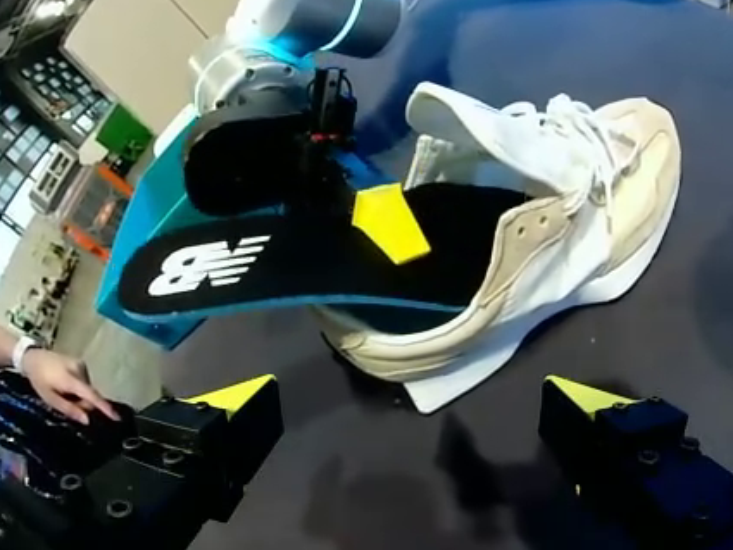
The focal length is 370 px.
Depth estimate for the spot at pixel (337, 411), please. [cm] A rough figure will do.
29 centimetres

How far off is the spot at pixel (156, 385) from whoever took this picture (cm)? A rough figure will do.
212 centimetres

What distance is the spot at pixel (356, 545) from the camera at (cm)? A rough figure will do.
22 centimetres

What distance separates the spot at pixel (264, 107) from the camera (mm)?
212 millimetres

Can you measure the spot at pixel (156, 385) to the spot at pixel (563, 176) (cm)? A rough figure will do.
264 centimetres

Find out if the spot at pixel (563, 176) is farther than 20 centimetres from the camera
nope

